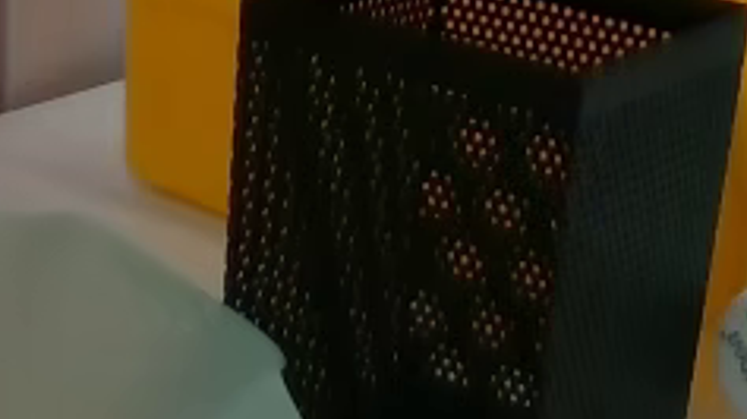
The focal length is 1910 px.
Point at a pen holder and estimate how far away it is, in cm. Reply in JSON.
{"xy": [480, 152], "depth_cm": 32.5}
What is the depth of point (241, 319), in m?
0.337
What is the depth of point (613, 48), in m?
0.386
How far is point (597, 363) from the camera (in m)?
0.352
